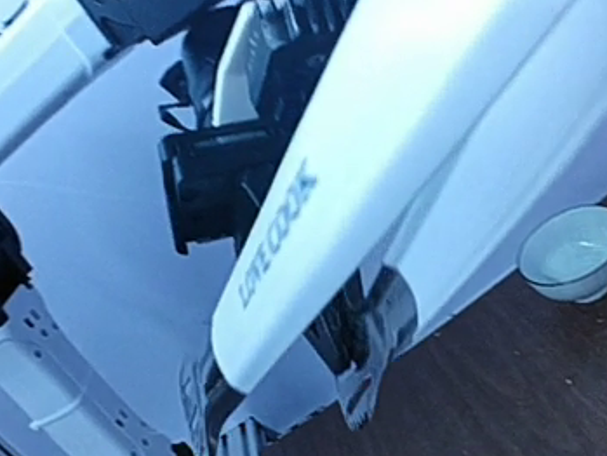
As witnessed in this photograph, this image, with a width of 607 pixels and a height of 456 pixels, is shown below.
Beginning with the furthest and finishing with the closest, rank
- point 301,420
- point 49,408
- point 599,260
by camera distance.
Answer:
point 301,420
point 599,260
point 49,408

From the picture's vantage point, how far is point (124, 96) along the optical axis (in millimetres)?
582

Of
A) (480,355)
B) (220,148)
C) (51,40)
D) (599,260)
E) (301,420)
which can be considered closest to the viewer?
(220,148)

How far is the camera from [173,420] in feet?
2.330

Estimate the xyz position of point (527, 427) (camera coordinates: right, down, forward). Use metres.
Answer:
(0.189, 0.170, 0.458)

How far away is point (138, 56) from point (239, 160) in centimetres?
40.4

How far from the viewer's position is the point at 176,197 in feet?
0.780

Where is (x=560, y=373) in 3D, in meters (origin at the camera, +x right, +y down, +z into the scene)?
(0.228, 0.130, 0.481)

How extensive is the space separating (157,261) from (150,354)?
4.68 inches

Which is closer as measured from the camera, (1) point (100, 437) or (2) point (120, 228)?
(1) point (100, 437)

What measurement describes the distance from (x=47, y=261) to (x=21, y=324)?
266mm

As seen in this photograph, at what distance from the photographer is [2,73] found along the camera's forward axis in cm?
29.0

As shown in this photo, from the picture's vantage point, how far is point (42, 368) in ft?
1.243

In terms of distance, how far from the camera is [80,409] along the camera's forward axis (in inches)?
15.60

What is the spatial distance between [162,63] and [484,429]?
0.470 metres

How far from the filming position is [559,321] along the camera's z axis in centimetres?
53.3

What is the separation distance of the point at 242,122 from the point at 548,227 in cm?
43.2

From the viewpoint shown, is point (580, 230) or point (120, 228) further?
point (120, 228)

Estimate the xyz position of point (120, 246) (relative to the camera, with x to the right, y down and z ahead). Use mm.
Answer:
(-201, 20, 631)

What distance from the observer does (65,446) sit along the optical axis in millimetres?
405

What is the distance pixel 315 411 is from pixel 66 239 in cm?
34.7

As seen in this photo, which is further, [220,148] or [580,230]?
[580,230]

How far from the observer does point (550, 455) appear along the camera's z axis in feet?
1.378
